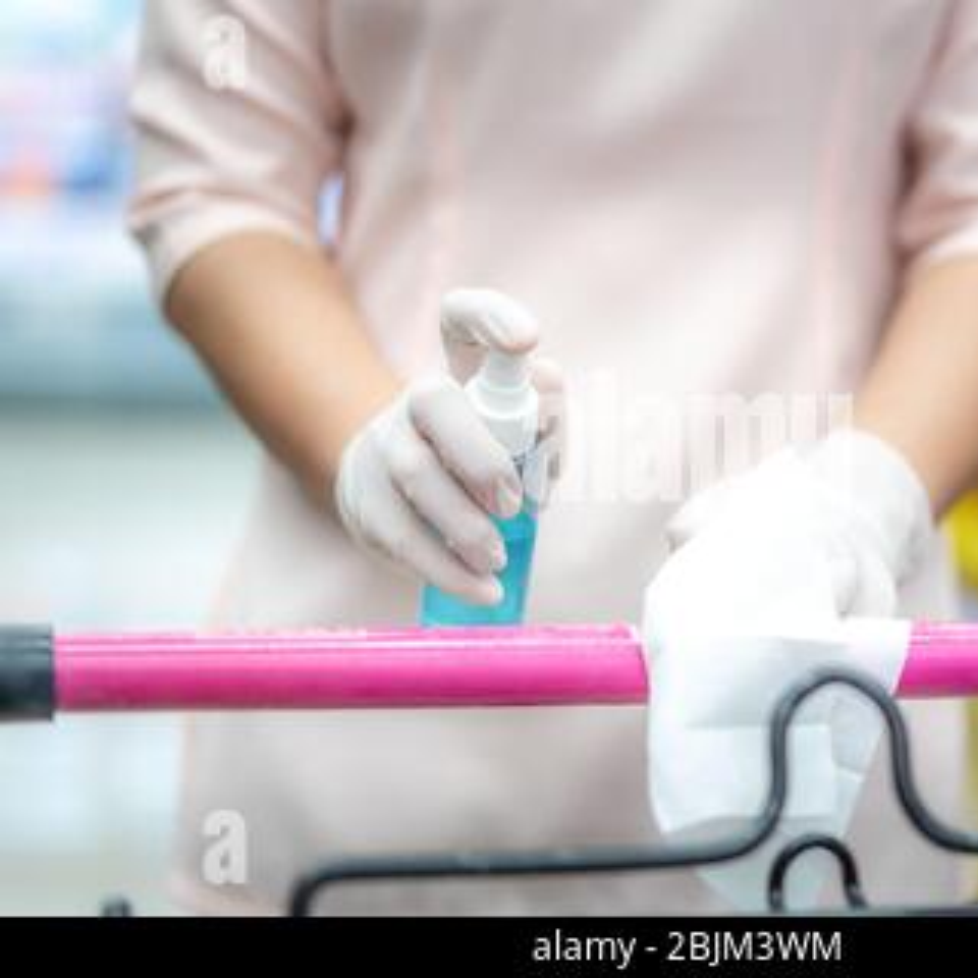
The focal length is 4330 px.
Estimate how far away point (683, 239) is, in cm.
228.6
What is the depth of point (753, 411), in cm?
229.0
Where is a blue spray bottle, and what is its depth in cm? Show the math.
Location: (511, 432)
Edge pixels: (496, 294), (499, 621)
Size in pixels = √((499 − 496)² + (621 − 294)²) = 327 px
True size ≈ 14.1 cm
Depth = focal length × true size ÷ size in pixels = 4330 × 14.1 ÷ 327 = 186.7 cm
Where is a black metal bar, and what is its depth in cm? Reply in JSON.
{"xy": [915, 817], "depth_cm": 184.6}
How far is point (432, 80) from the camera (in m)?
2.270
